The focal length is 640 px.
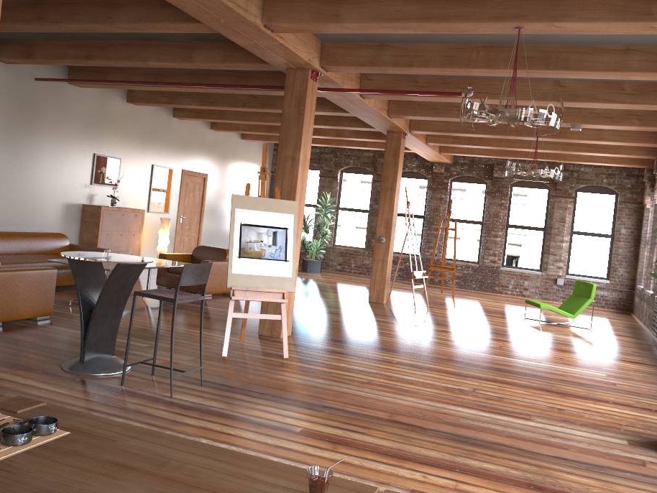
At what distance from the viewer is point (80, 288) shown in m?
5.17

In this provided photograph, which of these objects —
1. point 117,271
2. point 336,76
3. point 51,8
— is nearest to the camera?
point 117,271

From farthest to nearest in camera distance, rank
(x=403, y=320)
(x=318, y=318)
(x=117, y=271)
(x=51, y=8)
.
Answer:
(x=403, y=320), (x=318, y=318), (x=51, y=8), (x=117, y=271)

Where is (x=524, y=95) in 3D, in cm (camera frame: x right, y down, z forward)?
(147, -113, 471)

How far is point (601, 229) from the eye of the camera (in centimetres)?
1478

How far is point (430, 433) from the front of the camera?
14.8 ft

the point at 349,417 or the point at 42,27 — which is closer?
the point at 349,417

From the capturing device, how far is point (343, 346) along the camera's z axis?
7230mm

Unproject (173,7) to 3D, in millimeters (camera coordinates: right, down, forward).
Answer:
(-1488, -2296, 6056)

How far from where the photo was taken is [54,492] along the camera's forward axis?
1.89 metres

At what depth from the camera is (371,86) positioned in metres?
8.42

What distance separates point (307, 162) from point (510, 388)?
3.32 meters

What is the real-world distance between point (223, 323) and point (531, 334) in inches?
186

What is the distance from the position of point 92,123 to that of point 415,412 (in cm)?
824

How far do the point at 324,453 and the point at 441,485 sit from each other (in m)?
0.73

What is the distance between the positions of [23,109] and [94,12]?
149 inches

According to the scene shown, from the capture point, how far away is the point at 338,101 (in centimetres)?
896

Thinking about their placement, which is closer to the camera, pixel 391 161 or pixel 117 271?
pixel 117 271

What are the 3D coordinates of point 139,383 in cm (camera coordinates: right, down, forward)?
(-146, 106, 498)

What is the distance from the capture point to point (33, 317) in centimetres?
678

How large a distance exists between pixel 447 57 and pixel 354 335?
3507 millimetres

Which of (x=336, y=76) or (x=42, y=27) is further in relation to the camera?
(x=336, y=76)

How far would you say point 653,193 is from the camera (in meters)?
12.6
